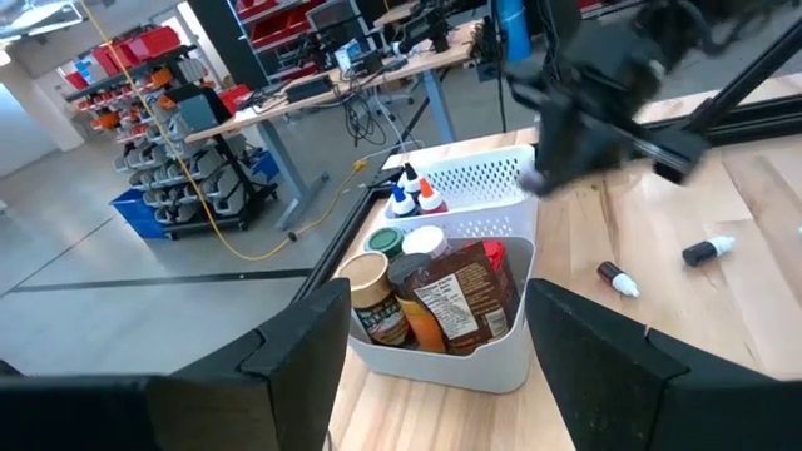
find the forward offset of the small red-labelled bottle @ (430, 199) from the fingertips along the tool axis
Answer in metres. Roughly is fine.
Close to 0.39m.
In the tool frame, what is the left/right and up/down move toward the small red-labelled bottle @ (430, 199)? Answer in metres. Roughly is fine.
It's 0.02m to the right and 0.08m down in the gripper's frame.
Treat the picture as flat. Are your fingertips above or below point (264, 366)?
In the picture, the fingertips are above point (264, 366).
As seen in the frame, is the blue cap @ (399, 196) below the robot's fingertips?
No.
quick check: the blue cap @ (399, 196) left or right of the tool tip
That's left.
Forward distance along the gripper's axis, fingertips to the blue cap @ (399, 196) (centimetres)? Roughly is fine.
41cm.
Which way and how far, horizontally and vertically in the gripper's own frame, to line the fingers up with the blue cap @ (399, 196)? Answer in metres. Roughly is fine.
In gripper coordinates, pointing the fingers straight at the blue cap @ (399, 196) calls for a shift of 0.02m to the left and 0.08m down.
